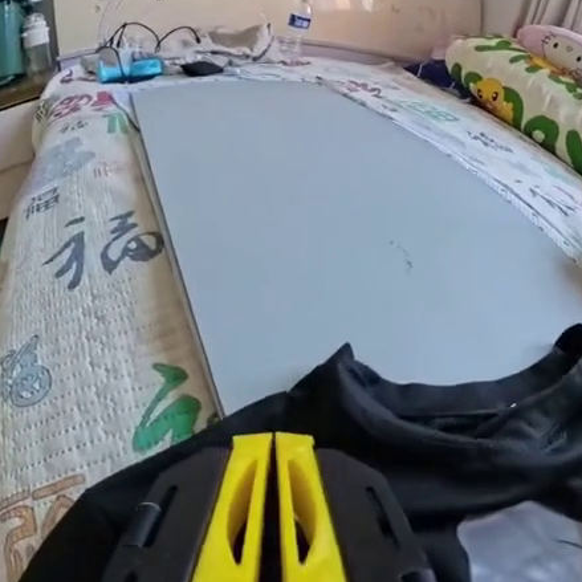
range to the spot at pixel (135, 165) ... 516 mm
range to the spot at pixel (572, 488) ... 178 mm
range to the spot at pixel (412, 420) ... 198 mm
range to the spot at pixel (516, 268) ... 399 mm
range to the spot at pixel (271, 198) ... 429 mm
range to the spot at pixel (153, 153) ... 523 mm
